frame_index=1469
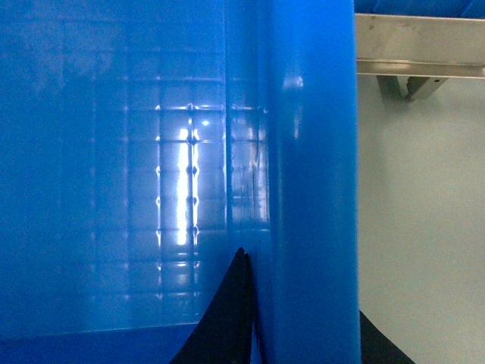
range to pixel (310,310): 6 cm
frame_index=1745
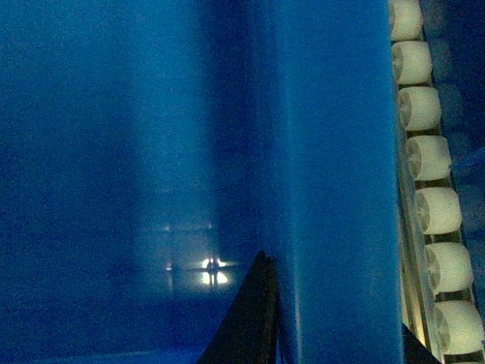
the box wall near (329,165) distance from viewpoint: 6 cm
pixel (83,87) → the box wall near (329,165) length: 19 cm
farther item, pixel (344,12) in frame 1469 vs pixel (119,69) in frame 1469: pixel (119,69) in frame 1469
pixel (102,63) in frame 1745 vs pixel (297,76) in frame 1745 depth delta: 16 cm
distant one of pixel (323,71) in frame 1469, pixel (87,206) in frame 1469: pixel (87,206) in frame 1469
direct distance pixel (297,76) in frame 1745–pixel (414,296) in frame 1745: 24 cm
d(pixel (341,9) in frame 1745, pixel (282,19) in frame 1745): 1 cm
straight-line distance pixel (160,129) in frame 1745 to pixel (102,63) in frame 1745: 5 cm
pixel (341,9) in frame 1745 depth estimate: 6 cm
